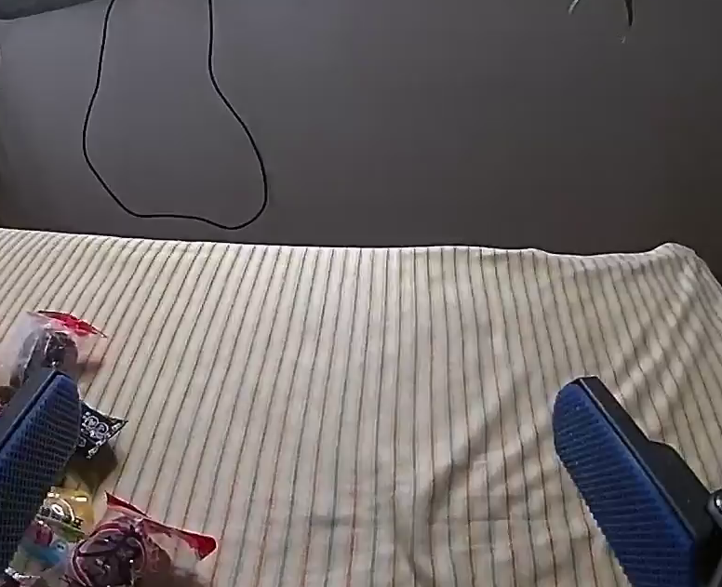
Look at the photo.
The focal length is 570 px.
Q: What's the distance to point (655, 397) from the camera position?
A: around 28.3 cm
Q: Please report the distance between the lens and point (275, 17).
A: around 56.8 cm
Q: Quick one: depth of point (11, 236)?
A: around 39.1 cm
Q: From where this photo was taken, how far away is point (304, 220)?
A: around 72.9 cm
